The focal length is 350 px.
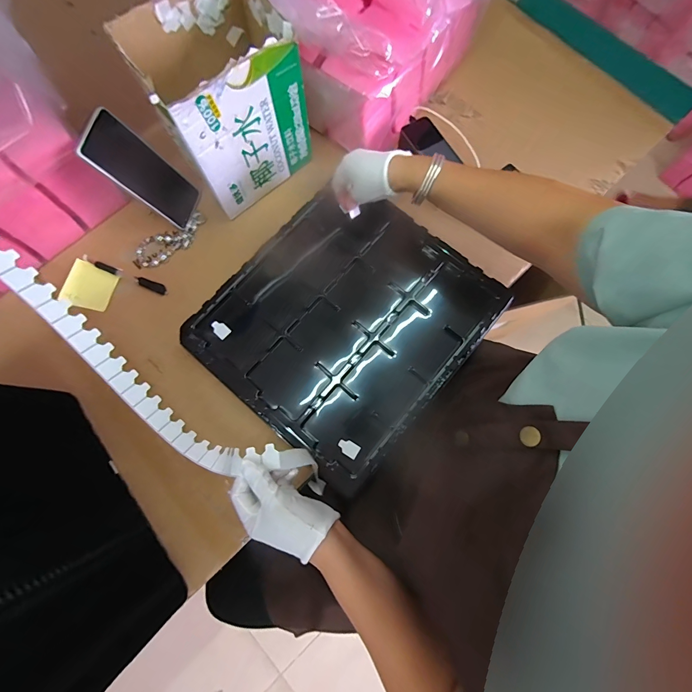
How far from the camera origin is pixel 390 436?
0.47 meters

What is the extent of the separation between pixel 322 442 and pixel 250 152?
0.42 m

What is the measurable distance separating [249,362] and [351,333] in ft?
0.50

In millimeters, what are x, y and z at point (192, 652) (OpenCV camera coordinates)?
(-467, 933, 1057)

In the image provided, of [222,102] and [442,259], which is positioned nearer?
[222,102]

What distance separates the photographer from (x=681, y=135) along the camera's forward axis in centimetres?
155.3

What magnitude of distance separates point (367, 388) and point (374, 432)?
60mm

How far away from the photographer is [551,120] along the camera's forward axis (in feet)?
2.08

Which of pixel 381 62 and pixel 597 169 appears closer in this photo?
pixel 381 62

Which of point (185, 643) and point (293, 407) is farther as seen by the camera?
point (185, 643)

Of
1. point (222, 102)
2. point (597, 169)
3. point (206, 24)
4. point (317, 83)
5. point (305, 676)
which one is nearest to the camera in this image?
point (222, 102)

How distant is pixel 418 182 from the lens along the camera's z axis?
45.4 centimetres

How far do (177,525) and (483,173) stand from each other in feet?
1.95

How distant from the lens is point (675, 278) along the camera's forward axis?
24.4cm

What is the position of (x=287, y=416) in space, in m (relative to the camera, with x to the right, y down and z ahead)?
(-0.081, 0.097, 0.478)

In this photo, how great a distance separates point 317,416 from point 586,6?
2.09 meters

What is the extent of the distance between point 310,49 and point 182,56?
0.17 meters

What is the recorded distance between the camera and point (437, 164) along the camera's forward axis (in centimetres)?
43.8

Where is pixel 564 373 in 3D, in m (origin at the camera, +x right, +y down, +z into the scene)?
(0.181, 0.023, 0.288)

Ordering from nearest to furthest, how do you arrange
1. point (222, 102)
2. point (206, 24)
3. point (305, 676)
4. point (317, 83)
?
point (222, 102), point (206, 24), point (317, 83), point (305, 676)

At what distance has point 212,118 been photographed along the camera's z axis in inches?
16.59

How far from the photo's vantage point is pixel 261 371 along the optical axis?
1.615 ft

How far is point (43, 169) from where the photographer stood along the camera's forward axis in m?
0.45
